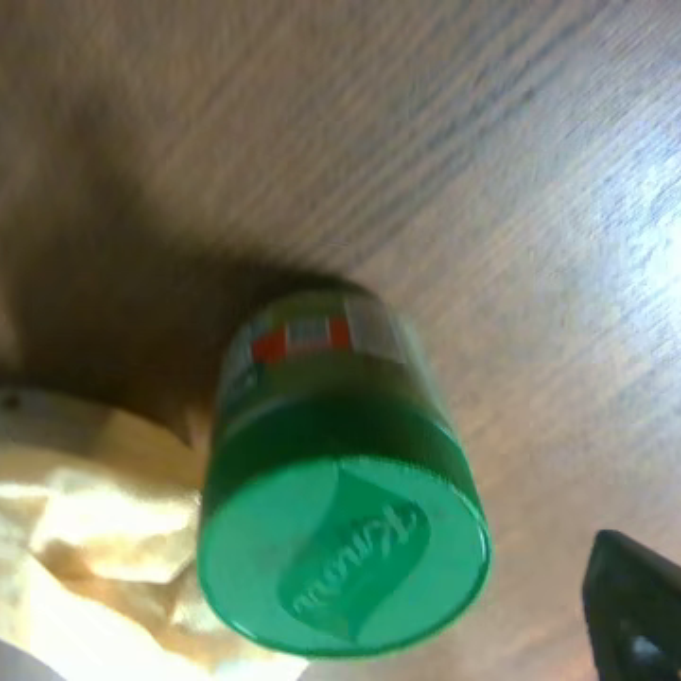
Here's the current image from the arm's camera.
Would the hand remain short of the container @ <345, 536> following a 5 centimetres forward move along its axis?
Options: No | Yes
No
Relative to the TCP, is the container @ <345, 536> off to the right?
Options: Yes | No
Yes
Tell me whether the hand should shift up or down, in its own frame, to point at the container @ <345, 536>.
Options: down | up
down
